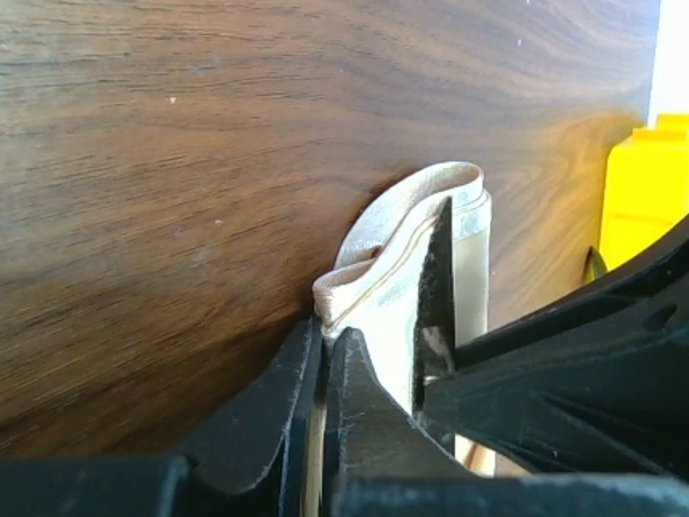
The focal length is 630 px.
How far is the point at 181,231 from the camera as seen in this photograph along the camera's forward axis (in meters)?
0.115

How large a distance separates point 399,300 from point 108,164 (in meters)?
0.097

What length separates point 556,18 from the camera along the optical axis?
0.297 meters

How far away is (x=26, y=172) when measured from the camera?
89mm

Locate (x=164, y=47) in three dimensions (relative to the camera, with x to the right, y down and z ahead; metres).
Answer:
(-0.031, -0.036, 0.105)

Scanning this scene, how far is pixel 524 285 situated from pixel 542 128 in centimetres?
7.9

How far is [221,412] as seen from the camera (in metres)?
0.094

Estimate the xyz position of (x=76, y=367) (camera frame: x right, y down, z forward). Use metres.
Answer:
(-0.043, 0.017, 0.101)

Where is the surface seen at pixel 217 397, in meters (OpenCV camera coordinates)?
(-0.026, 0.029, 0.130)

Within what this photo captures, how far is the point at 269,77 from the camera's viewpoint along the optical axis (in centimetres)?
12.9

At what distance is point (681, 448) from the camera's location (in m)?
0.155

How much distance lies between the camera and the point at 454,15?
0.199 metres

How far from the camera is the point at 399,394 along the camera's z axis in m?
0.189

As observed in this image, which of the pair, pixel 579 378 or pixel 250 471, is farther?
pixel 579 378

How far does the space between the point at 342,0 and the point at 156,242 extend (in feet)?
0.247

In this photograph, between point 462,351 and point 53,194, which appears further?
point 462,351

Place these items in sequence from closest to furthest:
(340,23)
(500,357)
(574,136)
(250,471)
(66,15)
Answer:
(250,471), (66,15), (340,23), (500,357), (574,136)

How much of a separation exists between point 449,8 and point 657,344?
118 millimetres

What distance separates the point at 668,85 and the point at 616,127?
25.9 centimetres

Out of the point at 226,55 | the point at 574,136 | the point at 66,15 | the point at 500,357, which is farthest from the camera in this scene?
the point at 574,136

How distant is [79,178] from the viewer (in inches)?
3.78

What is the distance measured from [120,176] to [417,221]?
9.2cm

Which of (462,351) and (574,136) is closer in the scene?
(462,351)
